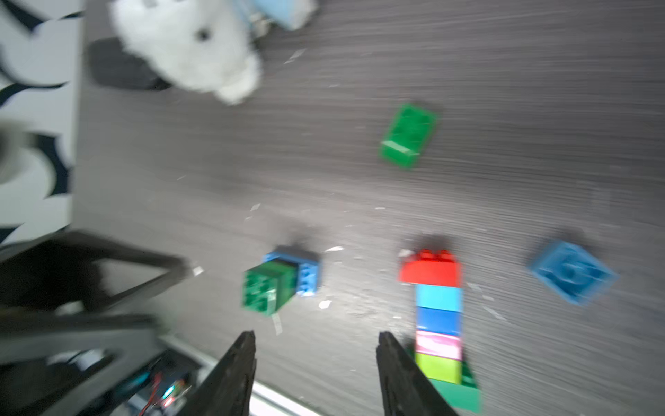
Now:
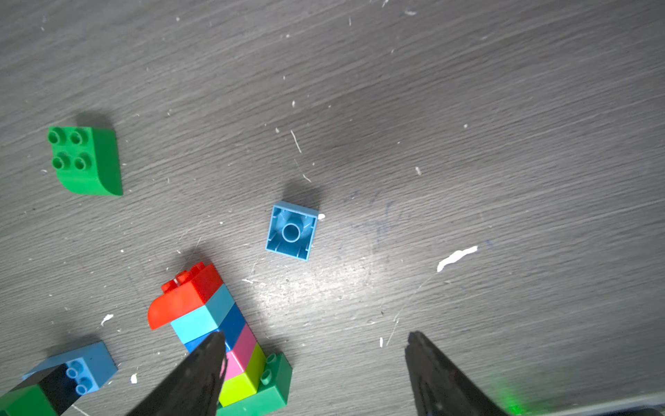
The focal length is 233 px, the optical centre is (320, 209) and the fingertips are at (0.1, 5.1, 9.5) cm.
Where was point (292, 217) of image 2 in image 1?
[577, 261]
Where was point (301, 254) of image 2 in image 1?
[570, 297]
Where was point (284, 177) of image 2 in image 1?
[564, 222]
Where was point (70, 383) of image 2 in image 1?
[295, 279]
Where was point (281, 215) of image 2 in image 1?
[572, 254]
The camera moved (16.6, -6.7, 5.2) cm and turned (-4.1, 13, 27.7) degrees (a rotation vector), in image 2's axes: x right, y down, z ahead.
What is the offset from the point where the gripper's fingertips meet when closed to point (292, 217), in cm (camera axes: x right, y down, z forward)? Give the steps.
Match in image 1: (577, 261)
Lens distortion: small
Corrected for the turn = (577, 261) rotated by (4.1, -13, -27.7) degrees = (476, 145)
Shift in x = 476 - 292 = 184 px
Pixels from centre = 476 - 320 = 156 px
Depth = (focal length × move right - pixels from centre × move ahead) / shift = (233 × 16.6 - 156 × 5.2) / 184 = (3867.8 - 811.2) / 184 = 3056.6 / 184 = 16.6 cm
Right of the camera = (x - centre x) × depth / focal length = (292 - 320) × 16.6 / 233 = -2.0 cm
Down from the camera = (y - centre y) × depth / focal length = (217 - 209) × 16.6 / 233 = 0.6 cm
Offset = (right, down, depth) - fingertips = (-2.0, 0.6, 16.6) - (0.1, 5.1, 9.5) = (-2.1, -4.5, 7.1) cm
Between the fingers? no
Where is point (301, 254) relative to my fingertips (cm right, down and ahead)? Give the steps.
Match in image 1: (570, 297)
Lens distortion: small
Corrected for the turn = (570, 297) rotated by (4.1, -13, -27.7) degrees = (483, 174)
Shift in x = 483 - 301 = 182 px
Pixels from centre = 483 - 320 = 163 px
Depth = (focal length × move right - pixels from centre × move ahead) / shift = (233 × 16.6 - 163 × 5.2) / 182 = (3867.8 - 847.6) / 182 = 3020.2 / 182 = 16.6 cm
Right of the camera ≈ -1.3 cm
Down from the camera ≈ 3.0 cm
Offset = (right, down, depth) - fingertips = (-1.3, 3.0, 16.6) - (0.1, 5.1, 9.5) = (-1.4, -2.1, 7.1) cm
Between the fingers? no
